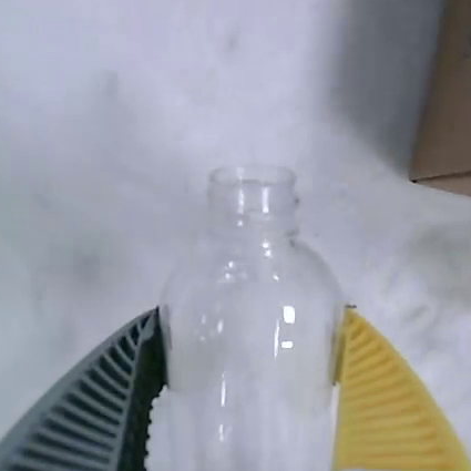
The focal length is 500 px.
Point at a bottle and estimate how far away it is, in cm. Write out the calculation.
Position in the image: (252, 305)
Opposite edges: (166, 339), (334, 339)
Size in pixels = 334 − 166 = 168 px
Actual size ≈ 4.4 cm
Depth = focal length × actual size ÷ size in pixels = 500 × 4.4 ÷ 168 = 13.1 cm
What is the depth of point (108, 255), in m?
0.16
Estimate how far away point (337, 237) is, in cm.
16.4
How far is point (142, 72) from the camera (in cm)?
15.9
